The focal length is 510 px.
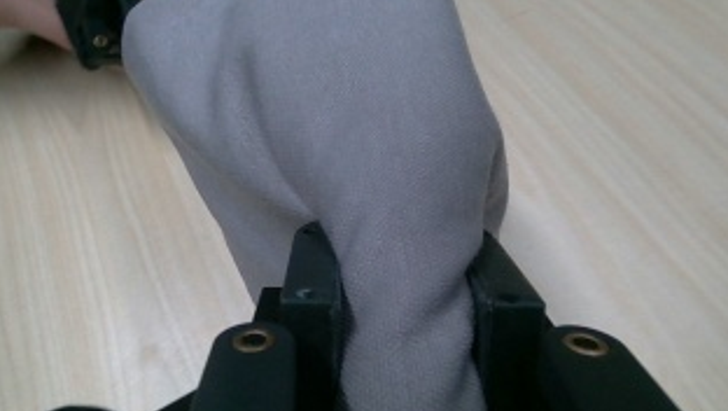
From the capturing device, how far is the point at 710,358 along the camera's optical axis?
7.94 inches

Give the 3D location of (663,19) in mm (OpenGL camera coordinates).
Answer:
(173, 107, -303)

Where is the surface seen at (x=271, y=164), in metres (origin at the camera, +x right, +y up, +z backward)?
(-0.018, 0.008, -0.100)

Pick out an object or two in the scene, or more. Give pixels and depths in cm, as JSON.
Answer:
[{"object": "fabric", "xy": [360, 117], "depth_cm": 8.8}]

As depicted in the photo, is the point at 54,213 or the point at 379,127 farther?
the point at 54,213

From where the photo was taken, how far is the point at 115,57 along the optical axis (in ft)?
0.791

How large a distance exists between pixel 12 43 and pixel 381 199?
34.9 centimetres

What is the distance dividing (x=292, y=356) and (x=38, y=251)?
0.229 meters

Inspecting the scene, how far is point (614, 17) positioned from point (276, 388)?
1.050ft

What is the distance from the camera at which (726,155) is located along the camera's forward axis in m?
0.251

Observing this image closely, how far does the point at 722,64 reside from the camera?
0.282 metres

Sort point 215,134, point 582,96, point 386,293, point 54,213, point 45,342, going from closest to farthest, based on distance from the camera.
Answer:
point 386,293 < point 215,134 < point 45,342 < point 54,213 < point 582,96

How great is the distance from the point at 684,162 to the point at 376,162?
22.4 centimetres

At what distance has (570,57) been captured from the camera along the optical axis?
0.291 metres

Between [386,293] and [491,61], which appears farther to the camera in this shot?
[491,61]

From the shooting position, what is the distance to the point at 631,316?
0.695 ft

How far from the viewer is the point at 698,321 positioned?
0.210 meters

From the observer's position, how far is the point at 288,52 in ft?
0.313
